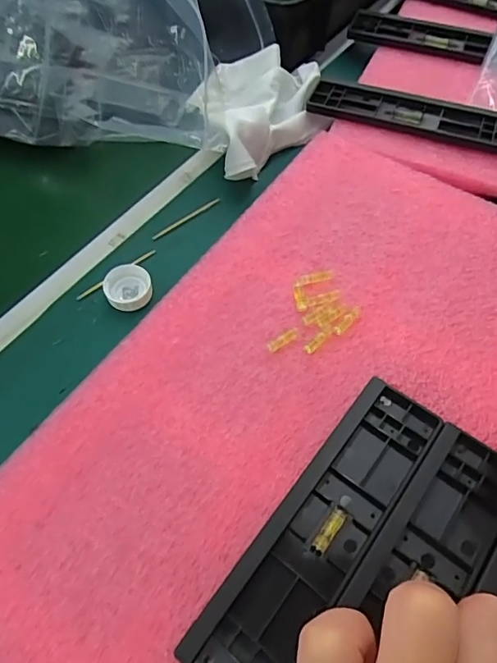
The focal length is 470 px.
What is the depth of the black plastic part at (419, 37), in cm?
43.7
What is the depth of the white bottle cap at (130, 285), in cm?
31.7
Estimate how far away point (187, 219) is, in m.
0.352
